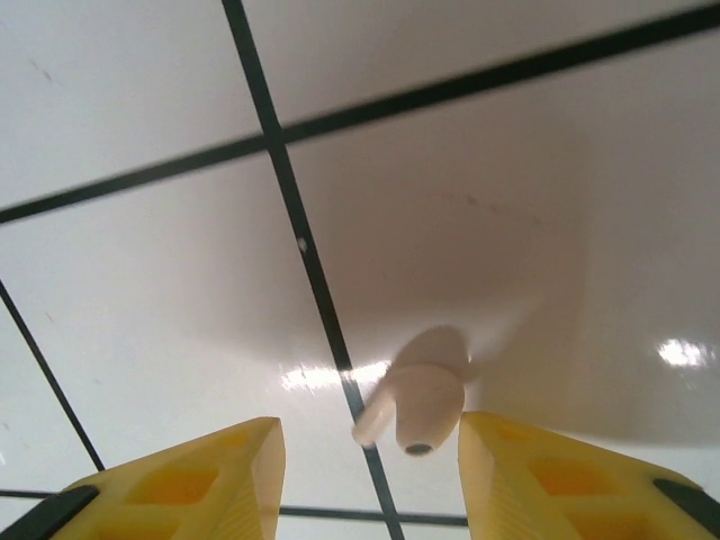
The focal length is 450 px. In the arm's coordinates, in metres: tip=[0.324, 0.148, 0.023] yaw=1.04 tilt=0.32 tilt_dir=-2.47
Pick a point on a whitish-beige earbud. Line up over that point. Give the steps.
Whitish-beige earbud: pixel (425, 394)
Going straight down, the gripper lands at: (382, 407)
Gap right in the picture ≈ 0.010 m
Gap up in the picture ≈ 0.008 m
Picture right, in the arm's axes = (cos(yaw), sin(yaw)) = (cos(1.04), sin(1.04)) = (0.506, 0.862)
Picture up, in the arm's axes = (-sin(yaw), cos(yaw)) = (-0.862, 0.506)
Move = gap right × picture right + gap up × picture up = 0.010 × (0.506, 0.862) + 0.008 × (-0.862, 0.506) = (-0.002, 0.013) m
Target = tip + move = (0.324, 0.148) + (-0.002, 0.013) = (0.322, 0.161) m
Length of the move = √((-0.002)² + 0.013²) = 0.013 m
Lined up before moving (within 0.02 m)? 0.013 < 0.02, so yes
